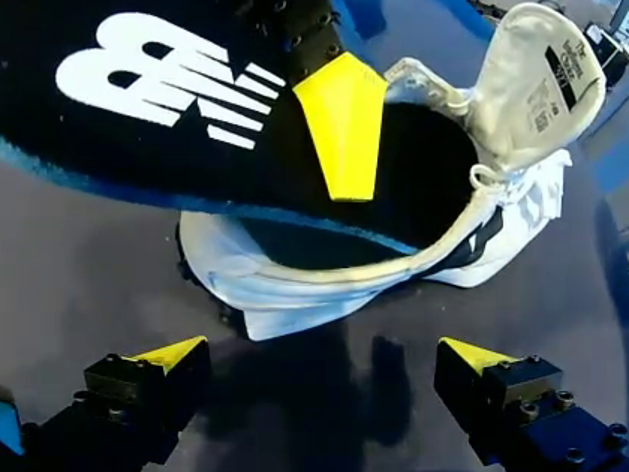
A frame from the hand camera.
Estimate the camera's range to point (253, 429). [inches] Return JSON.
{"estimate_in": 6.7}

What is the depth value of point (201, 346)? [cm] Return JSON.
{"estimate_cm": 9.7}

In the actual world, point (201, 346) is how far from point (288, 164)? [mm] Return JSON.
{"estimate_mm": 67}

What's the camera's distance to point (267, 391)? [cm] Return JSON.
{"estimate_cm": 18.1}

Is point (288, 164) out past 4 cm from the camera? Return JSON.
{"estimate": true}

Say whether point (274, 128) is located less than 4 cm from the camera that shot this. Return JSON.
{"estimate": false}

